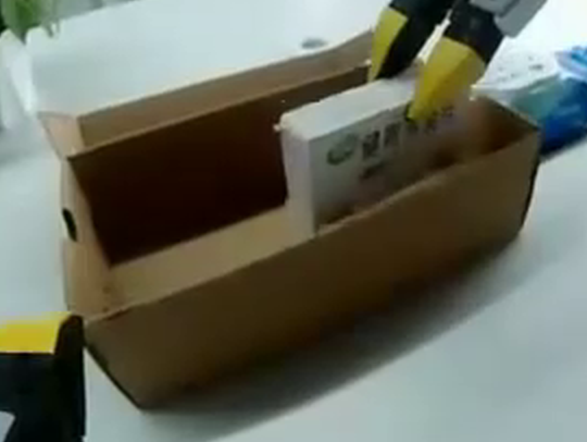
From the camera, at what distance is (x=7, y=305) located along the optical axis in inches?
12.42

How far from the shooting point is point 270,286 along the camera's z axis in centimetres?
22.6

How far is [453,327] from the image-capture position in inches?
10.63

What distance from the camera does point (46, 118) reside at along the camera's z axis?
29.9cm

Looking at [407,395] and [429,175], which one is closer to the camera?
[407,395]

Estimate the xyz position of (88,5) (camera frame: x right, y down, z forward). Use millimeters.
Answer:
(-1518, -1445, 2812)

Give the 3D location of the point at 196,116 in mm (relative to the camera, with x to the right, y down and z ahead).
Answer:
(-70, -73, 321)

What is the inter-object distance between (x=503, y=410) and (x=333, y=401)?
9.4 cm

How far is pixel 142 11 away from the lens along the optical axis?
90.2 cm

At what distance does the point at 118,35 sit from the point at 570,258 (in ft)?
2.689

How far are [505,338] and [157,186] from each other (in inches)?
10.24

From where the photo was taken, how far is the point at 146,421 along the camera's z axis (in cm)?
24.6

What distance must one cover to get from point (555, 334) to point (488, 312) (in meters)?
0.047

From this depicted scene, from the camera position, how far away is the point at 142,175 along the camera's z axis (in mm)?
326

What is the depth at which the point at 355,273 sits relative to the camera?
0.249 m

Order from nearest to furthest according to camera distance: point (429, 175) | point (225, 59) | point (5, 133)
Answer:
point (429, 175), point (5, 133), point (225, 59)

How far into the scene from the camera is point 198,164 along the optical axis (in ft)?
1.115

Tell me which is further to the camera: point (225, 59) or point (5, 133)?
point (225, 59)

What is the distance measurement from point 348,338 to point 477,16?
7.79 inches

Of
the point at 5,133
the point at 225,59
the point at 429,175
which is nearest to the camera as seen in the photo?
the point at 429,175

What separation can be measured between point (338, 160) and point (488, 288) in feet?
0.471

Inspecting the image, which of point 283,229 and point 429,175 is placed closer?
point 429,175

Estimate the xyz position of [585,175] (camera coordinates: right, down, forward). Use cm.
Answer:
(25.7, -2.9, 34.9)
